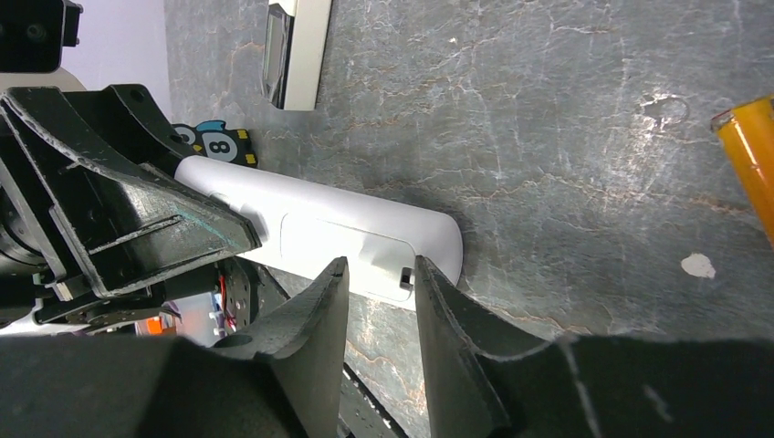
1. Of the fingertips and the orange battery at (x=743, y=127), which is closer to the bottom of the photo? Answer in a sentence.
The fingertips are closer to the bottom edge than the orange battery at (x=743, y=127).
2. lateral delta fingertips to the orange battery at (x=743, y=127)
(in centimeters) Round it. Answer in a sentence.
I need to move sideways to line up with the orange battery at (x=743, y=127), and the move is 8 centimeters right.
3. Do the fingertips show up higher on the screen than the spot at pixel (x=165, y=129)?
No.
